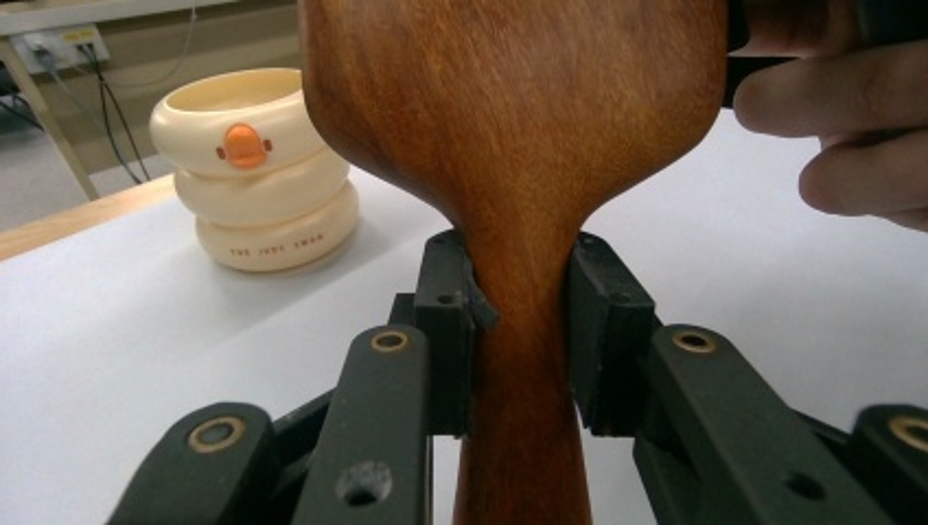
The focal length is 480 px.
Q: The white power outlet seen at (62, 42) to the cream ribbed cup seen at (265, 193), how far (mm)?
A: 1338 mm.
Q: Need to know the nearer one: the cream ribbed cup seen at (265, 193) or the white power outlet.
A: The cream ribbed cup.
